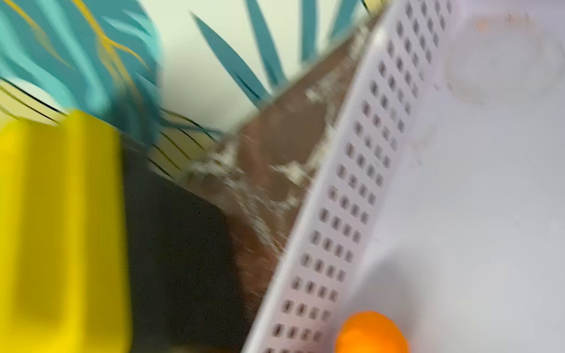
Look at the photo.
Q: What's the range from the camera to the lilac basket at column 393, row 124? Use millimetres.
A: 279mm
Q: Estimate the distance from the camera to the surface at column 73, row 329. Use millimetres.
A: 195mm
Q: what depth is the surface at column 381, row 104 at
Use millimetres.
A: 264mm
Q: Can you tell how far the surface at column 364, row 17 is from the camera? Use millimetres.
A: 395mm
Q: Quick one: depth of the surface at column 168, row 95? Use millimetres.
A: 427mm
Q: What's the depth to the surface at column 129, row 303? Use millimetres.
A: 222mm
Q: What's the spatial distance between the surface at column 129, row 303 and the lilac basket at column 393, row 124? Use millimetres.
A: 208mm
